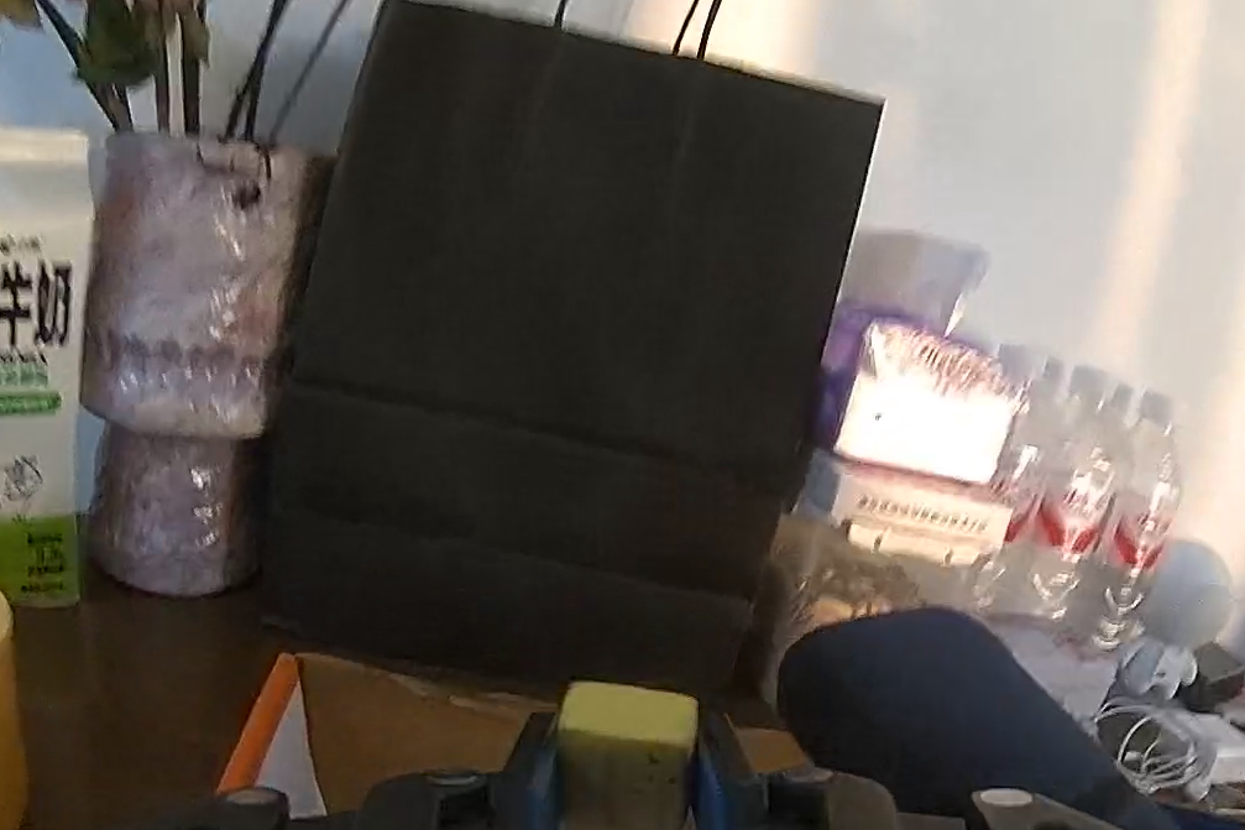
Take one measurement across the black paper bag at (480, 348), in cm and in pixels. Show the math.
Physical size ≈ 26.1 cm
Edge pixels: (296, 307), (813, 422)
Apparent size = √((813 - 296)² + (422 - 307)²) = 530 px
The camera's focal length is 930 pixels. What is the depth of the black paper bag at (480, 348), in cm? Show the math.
Depth = focal length × physical size / apparent size = 930 × 26.1 / 530 = 45.8 cm
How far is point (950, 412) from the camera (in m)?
0.445
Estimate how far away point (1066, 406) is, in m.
0.578
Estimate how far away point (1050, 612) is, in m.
0.584
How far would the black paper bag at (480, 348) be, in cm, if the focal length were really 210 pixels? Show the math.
Depth = focal length × physical size / apparent size = 210 × 26.1 / 530 = 10.3 cm
